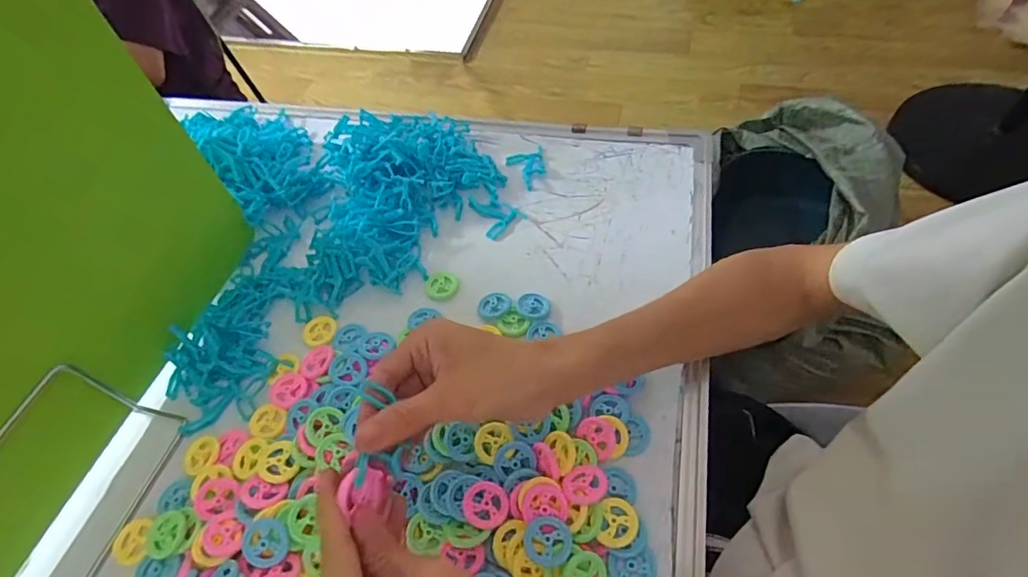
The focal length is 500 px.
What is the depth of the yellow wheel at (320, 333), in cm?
44.3
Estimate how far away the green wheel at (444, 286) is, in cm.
46.1
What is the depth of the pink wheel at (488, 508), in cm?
33.5
